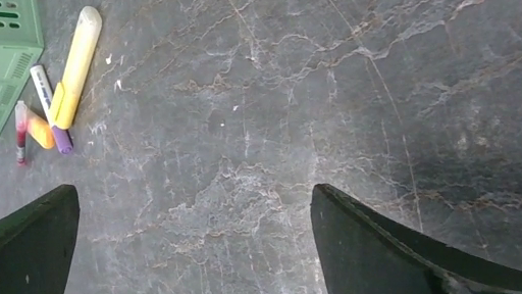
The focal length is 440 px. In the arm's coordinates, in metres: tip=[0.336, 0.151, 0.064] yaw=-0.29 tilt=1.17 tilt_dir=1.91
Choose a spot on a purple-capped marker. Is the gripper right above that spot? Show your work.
Purple-capped marker: at (61, 135)
Going straight down, the gripper lands at: (305, 178)
Error right in the picture ≈ -0.285 m
Error up in the picture ≈ 0.010 m
Picture right, in the arm's axes = (cos(yaw), sin(yaw)) = (cos(-0.29), sin(-0.29)) = (0.958, -0.286)
Picture up, in the arm's axes = (-sin(yaw), cos(yaw)) = (0.286, 0.958)
Move = error right · picture right + error up · picture up = -0.285 · (0.958, -0.286) + 0.010 · (0.286, 0.958) = (-0.270, 0.091) m
Target = tip + move = (0.336, 0.151) + (-0.270, 0.091) = (0.066, 0.242) m
Distance to move = √((-0.270)² + 0.091²) = 0.285 m
Lined up (within 0.02 m)? 0.285 ≥ 0.02, so no
